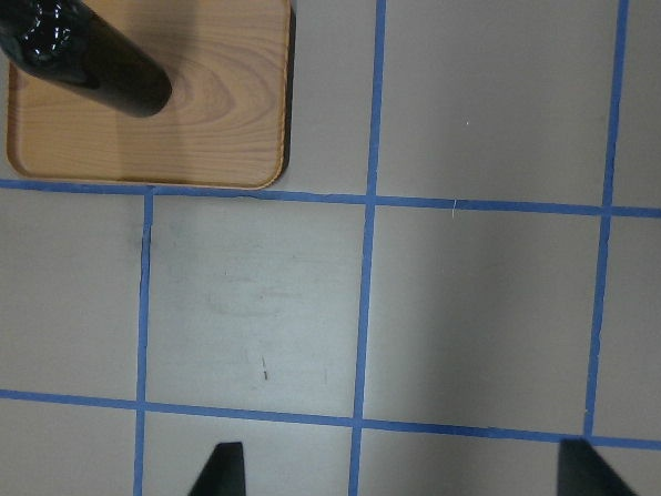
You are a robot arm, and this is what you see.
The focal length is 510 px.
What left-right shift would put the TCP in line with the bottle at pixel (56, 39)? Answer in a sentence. Laterally, the bottle at pixel (56, 39) lies away from the gripper tips by 24.1 cm left.
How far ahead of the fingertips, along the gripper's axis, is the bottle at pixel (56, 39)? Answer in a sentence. For the fingertips to be even with the bottle at pixel (56, 39), the arm must advance 24.8 cm.
